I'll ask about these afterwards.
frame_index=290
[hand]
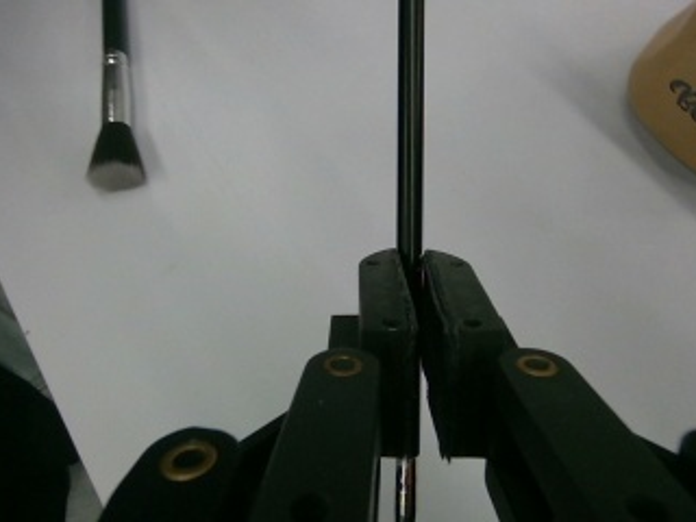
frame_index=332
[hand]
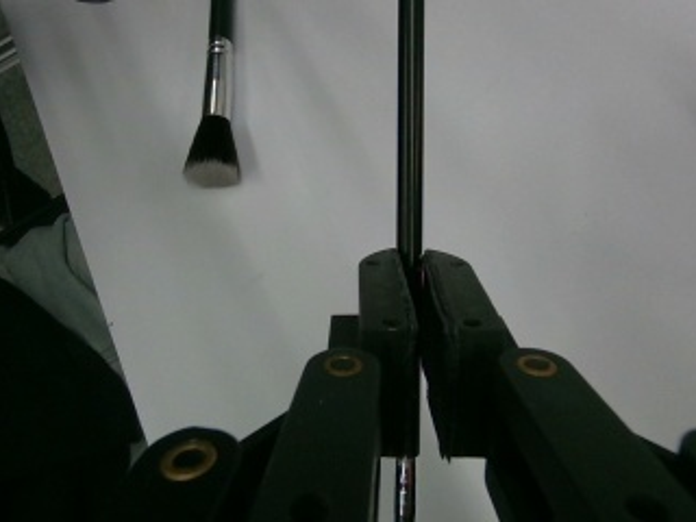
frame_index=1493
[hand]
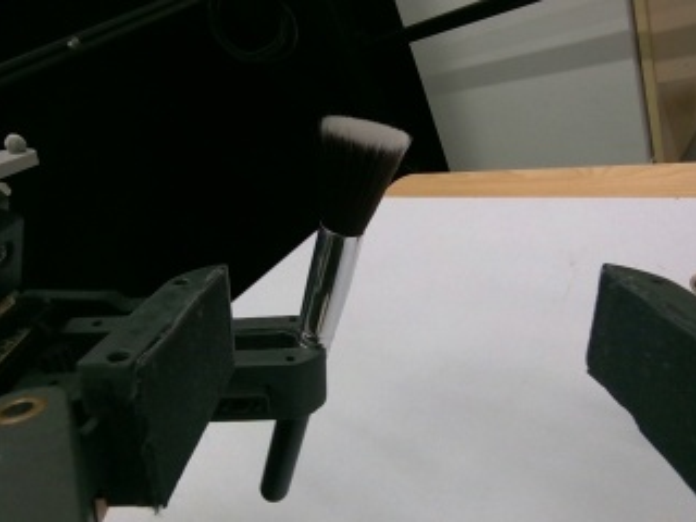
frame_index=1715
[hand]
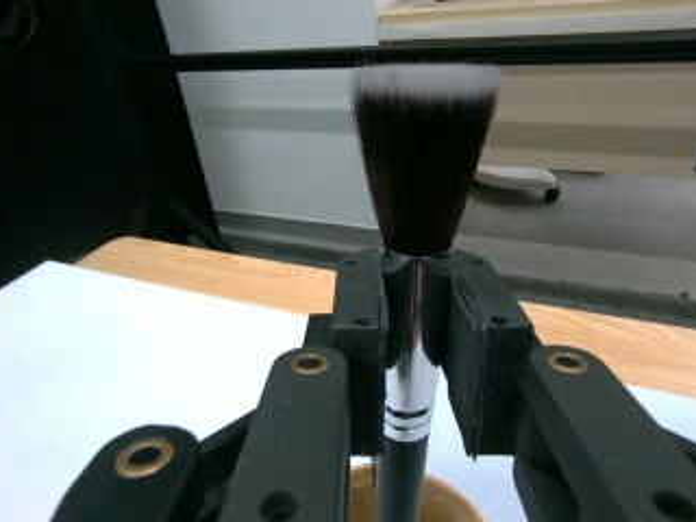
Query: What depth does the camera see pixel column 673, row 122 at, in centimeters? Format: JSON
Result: {"estimate_cm": 112.2}
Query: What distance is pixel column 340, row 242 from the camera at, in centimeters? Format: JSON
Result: {"estimate_cm": 166.2}
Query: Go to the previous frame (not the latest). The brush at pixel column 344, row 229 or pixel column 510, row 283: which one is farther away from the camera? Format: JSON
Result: {"estimate": "pixel column 510, row 283"}
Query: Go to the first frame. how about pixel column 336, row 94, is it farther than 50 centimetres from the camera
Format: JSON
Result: {"estimate": false}
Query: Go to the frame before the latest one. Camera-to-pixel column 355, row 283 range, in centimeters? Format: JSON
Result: {"estimate_cm": 48.7}
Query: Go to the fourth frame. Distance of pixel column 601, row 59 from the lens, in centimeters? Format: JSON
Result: {"estimate_cm": 86.5}
